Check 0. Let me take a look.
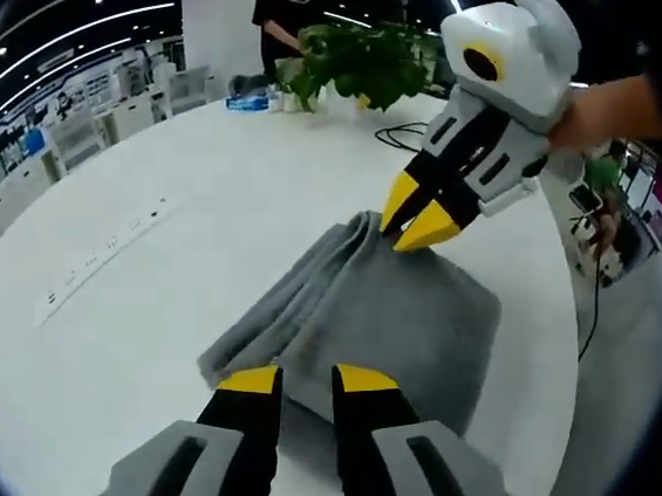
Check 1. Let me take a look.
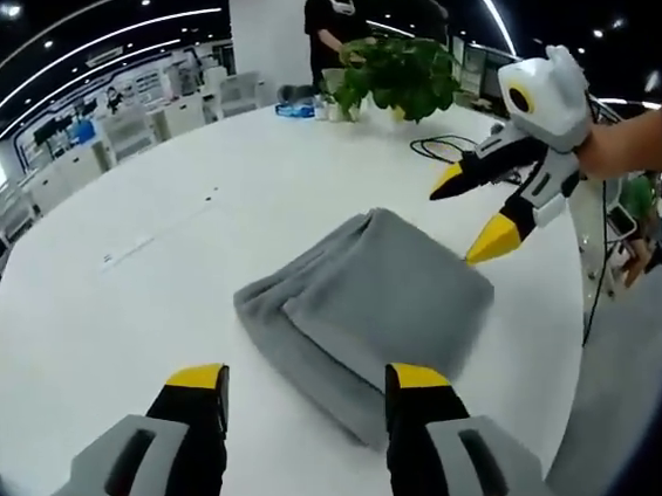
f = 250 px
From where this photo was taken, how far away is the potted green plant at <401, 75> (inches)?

19 inches

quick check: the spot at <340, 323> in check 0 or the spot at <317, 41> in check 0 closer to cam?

the spot at <340, 323> in check 0

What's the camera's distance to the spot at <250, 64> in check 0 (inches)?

80 inches

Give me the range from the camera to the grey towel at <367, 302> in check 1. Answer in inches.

8 inches

